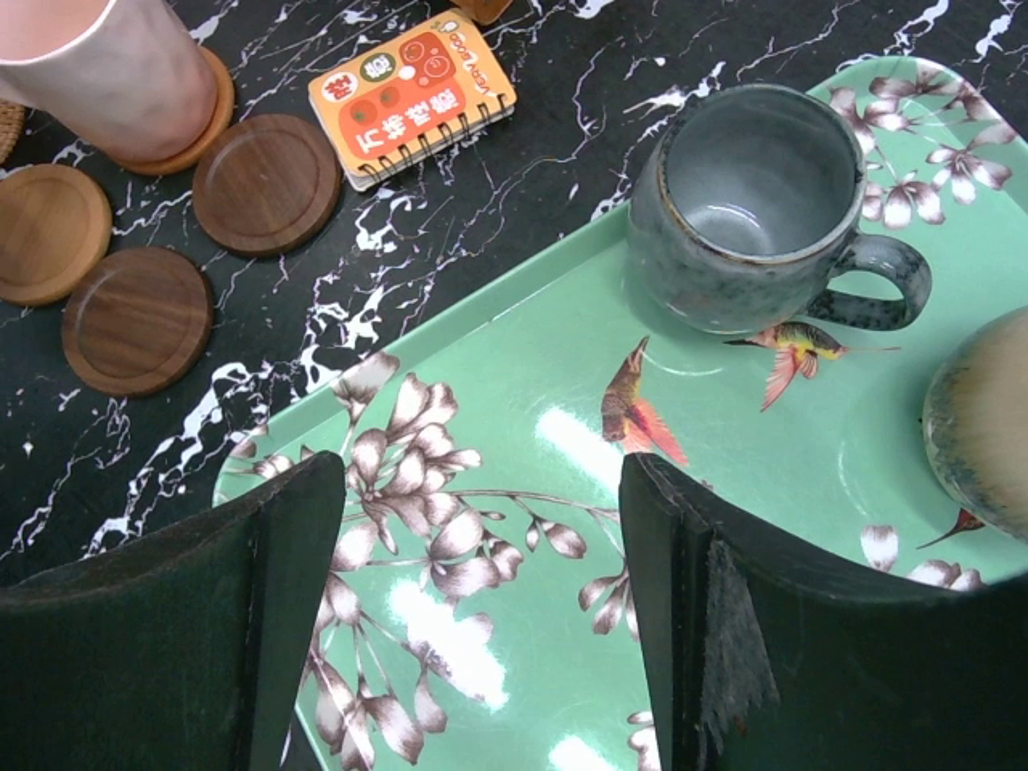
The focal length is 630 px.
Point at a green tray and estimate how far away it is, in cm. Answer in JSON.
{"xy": [476, 641], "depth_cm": 30.4}
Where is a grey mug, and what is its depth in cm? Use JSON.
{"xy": [747, 196], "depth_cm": 31.5}
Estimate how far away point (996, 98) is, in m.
0.338
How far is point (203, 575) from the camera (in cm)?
7.8
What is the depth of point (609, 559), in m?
0.305
